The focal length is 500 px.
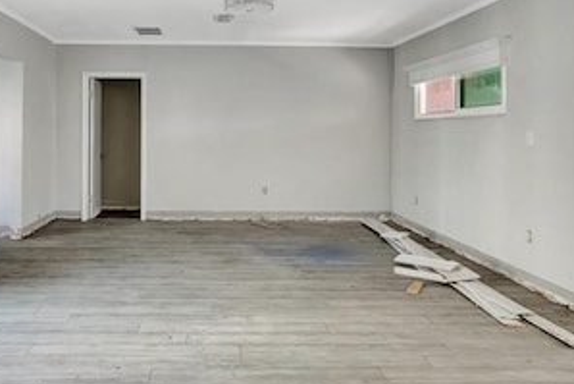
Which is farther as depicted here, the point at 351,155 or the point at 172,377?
the point at 351,155

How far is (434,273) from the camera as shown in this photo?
479 cm

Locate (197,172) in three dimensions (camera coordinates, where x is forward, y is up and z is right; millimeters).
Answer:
(7013, 305, -1315)

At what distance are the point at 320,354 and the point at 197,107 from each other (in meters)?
4.58

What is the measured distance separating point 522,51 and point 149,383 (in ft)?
12.5

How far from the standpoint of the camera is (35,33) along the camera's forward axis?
5602mm

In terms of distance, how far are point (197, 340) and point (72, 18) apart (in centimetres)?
384

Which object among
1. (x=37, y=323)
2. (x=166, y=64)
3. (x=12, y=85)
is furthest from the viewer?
(x=166, y=64)

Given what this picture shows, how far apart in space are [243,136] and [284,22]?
200 centimetres

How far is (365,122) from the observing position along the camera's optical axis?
7.26 meters

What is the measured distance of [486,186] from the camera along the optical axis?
5.11 meters

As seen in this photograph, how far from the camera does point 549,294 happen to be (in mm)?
4267

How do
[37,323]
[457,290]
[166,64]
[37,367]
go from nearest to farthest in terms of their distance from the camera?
[37,367] < [37,323] < [457,290] < [166,64]

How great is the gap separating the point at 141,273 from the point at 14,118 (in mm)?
2634

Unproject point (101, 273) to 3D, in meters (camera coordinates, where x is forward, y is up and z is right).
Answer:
(4.43, -0.71, -1.70)

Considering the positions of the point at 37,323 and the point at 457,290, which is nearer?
the point at 37,323

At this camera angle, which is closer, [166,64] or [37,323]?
[37,323]

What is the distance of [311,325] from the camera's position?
3497mm

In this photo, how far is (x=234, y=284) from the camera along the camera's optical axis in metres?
4.28

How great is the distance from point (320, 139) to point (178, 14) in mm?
2942

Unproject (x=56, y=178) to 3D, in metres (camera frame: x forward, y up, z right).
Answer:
(6.70, 0.20, -3.27)

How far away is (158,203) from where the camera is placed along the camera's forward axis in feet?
22.8

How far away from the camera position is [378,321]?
11.9ft
